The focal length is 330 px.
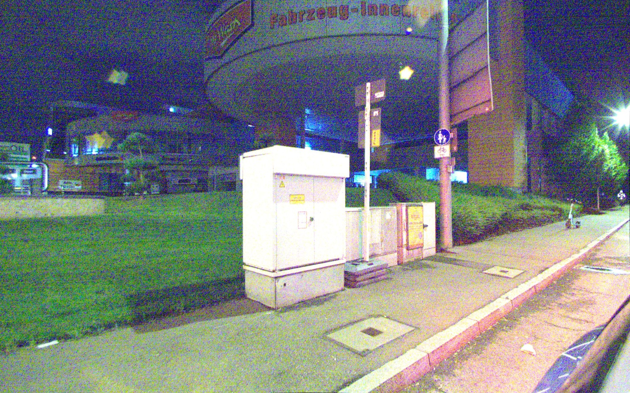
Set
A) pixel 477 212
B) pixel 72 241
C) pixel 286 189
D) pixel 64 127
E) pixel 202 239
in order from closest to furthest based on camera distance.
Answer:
pixel 286 189 → pixel 72 241 → pixel 202 239 → pixel 477 212 → pixel 64 127

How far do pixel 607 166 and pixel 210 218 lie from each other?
33165mm

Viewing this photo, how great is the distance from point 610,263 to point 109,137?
62.3 meters

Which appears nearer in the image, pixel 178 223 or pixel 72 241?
pixel 72 241

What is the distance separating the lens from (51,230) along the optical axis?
5434 millimetres

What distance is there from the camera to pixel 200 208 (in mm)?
9895

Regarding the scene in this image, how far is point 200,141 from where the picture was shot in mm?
60569

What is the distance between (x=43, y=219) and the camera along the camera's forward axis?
19.0 feet

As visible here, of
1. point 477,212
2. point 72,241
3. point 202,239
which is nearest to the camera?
point 72,241

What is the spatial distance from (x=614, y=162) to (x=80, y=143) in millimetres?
65035

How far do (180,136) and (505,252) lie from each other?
188 feet

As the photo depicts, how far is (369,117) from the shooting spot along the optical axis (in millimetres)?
5271

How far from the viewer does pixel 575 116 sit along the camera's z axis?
29755mm

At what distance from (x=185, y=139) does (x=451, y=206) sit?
46.6m

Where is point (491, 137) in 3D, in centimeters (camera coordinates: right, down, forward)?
(1384, -409, 2501)

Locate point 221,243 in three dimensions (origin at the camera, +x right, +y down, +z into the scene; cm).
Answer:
(-175, 96, 636)

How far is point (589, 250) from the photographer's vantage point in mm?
8099

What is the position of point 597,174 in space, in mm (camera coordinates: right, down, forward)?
(24475, -1510, 27787)

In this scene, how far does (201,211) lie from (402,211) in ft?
18.7

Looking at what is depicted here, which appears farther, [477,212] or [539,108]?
[539,108]

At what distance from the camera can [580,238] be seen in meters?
10.2

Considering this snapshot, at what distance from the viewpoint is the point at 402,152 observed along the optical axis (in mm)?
46883

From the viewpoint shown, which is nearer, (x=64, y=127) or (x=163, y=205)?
(x=163, y=205)
